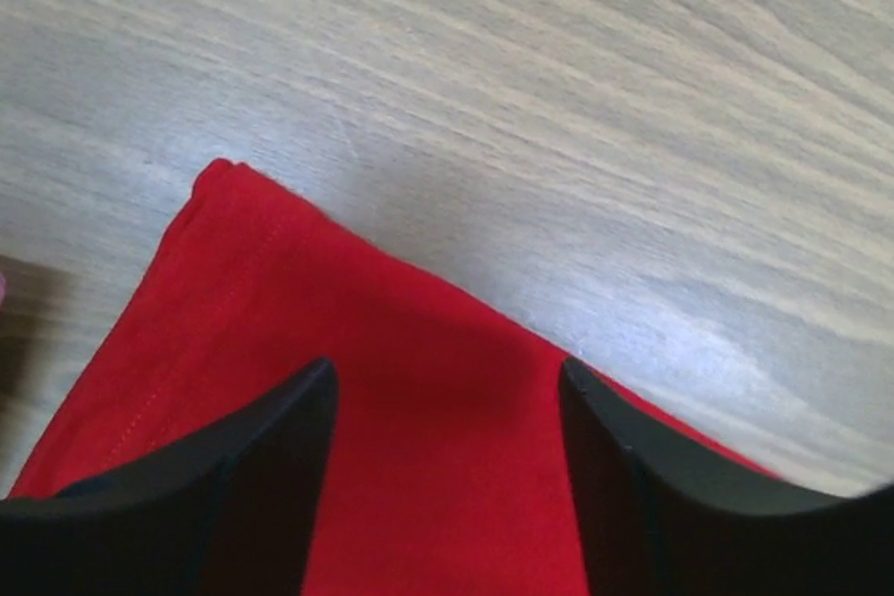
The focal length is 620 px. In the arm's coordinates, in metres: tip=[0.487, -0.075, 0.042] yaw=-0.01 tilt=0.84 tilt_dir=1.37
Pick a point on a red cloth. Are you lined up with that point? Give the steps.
Red cloth: at (446, 563)
Going straight down, the gripper lands at: (431, 359)
Gap right in the image ~ 0.005 m
Gap up in the image ~ -0.060 m
Image right, in the arm's axes = (cos(yaw), sin(yaw)) = (cos(-0.01), sin(-0.01)) = (1.000, -0.010)
Image up, in the arm's axes = (-sin(yaw), cos(yaw)) = (0.010, 1.000)
Move = gap right * image right + gap up * image up = 0.005 * (1.000, -0.010) + (-0.060) * (0.010, 1.000) = (0.004, -0.060) m
New position = tip + move = (0.487, -0.075) + (0.004, -0.060) = (0.491, -0.135) m
Distance to move = sqrt(0.004**2 + (-0.060)**2) = 0.060 m
Lined up (within 0.02 m)? 0.060 >= 0.02, so no
